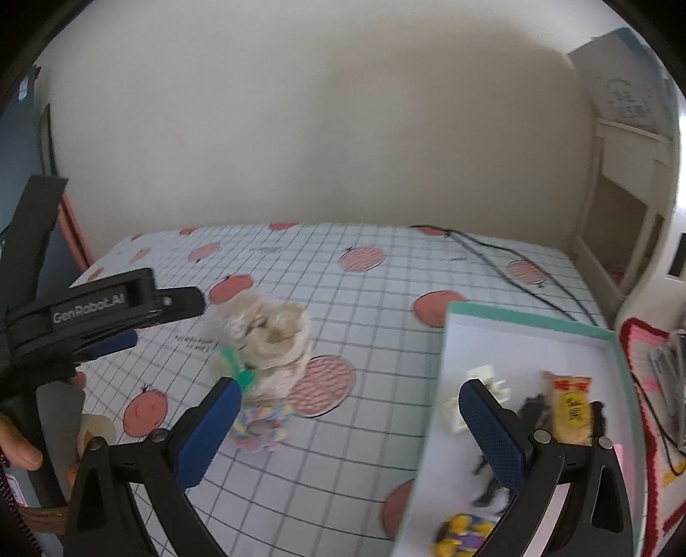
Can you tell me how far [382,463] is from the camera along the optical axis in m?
0.174

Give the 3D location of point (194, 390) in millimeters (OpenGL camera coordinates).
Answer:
(-160, -93, -232)

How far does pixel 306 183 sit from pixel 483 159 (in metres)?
0.369

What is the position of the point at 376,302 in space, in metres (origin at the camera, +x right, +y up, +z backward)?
(0.034, 0.000, -0.312)

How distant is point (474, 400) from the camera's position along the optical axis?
8.9 cm

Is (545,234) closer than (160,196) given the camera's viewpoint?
Yes

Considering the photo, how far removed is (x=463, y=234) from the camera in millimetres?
420

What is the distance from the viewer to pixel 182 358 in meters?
0.265

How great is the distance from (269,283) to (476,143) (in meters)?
0.442

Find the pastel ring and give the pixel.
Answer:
(257,431)

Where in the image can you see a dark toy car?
(598,418)

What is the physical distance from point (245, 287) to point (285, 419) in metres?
0.217

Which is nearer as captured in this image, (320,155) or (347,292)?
(347,292)

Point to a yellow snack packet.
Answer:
(570, 407)

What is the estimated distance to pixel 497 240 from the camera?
0.404 metres

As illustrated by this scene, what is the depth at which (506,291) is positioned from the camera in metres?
0.306

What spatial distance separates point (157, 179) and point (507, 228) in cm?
96.1

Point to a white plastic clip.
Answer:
(485, 377)

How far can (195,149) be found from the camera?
20.29 inches

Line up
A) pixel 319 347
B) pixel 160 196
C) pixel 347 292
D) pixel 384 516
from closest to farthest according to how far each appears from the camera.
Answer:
1. pixel 384 516
2. pixel 319 347
3. pixel 347 292
4. pixel 160 196

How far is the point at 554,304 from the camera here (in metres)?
0.275
